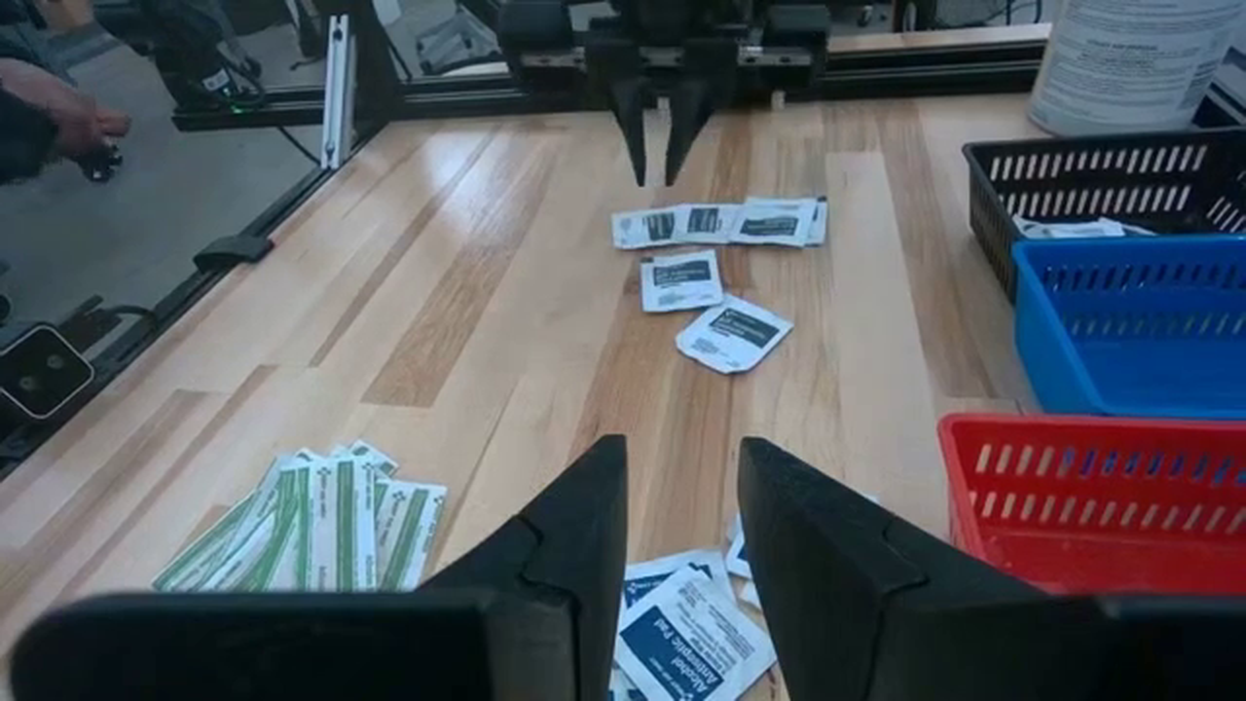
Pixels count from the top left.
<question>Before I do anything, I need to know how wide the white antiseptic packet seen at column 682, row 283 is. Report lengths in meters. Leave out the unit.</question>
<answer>0.050</answer>
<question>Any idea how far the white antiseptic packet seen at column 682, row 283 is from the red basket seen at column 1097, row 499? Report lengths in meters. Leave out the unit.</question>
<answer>0.240</answer>
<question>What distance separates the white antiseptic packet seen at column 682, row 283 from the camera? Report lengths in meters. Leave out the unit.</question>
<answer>0.403</answer>
